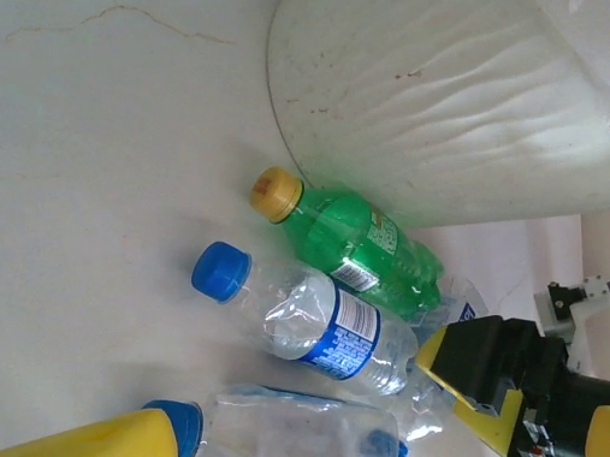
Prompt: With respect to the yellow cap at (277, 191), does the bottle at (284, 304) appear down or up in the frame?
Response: down

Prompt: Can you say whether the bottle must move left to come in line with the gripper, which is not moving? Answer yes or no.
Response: no

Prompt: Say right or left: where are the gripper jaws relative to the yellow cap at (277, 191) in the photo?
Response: right

